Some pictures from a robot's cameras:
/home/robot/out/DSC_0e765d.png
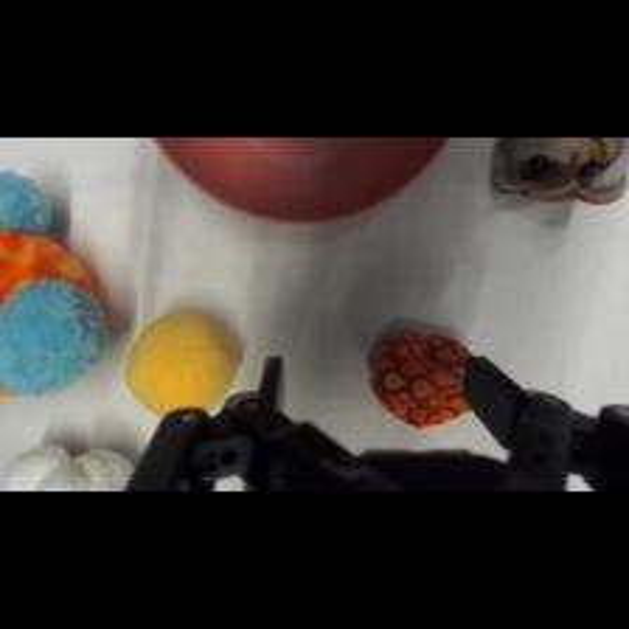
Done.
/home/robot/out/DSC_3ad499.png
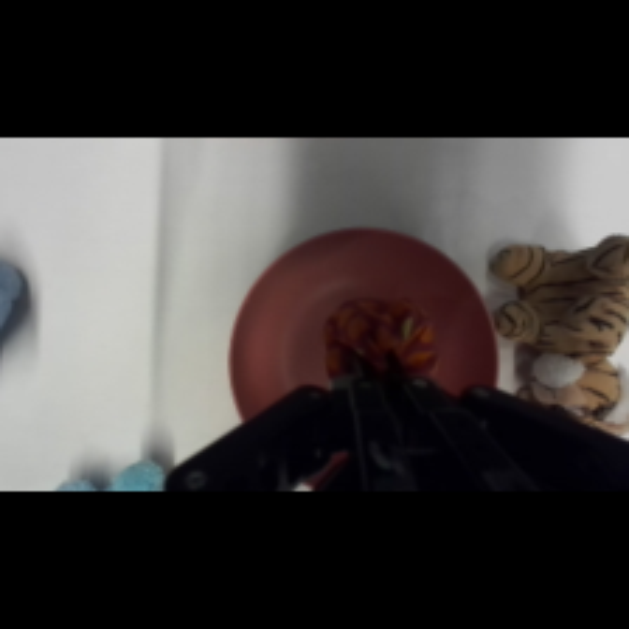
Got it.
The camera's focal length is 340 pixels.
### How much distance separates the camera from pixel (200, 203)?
27.8 centimeters

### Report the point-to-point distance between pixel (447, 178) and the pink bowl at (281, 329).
18.3 centimeters

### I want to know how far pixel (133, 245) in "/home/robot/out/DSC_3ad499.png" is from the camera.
27.9 centimeters

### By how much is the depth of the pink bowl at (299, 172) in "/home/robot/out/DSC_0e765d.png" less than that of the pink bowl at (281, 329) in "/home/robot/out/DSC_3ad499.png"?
4.4 centimeters

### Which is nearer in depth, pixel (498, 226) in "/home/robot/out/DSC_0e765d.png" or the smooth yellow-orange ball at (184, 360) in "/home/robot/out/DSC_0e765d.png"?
the smooth yellow-orange ball at (184, 360) in "/home/robot/out/DSC_0e765d.png"

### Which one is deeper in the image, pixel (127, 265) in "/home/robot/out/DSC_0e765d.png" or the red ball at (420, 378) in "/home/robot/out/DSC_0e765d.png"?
pixel (127, 265) in "/home/robot/out/DSC_0e765d.png"

